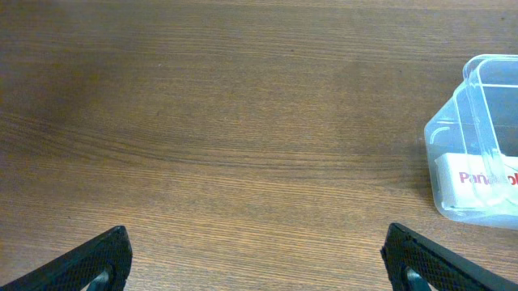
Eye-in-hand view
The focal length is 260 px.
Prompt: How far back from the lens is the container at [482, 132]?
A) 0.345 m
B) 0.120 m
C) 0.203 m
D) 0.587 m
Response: C

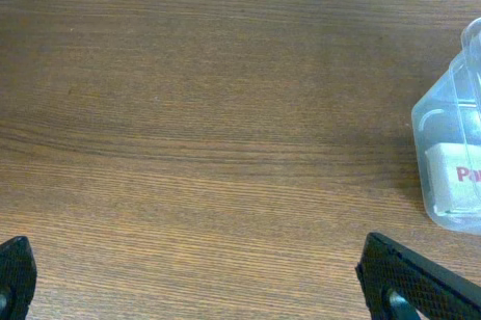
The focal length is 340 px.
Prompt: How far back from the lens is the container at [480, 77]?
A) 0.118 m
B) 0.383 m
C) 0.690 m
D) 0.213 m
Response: D

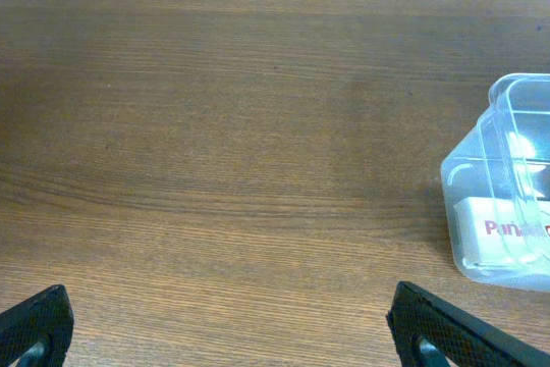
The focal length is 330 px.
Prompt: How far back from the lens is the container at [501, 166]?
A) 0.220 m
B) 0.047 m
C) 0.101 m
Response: A

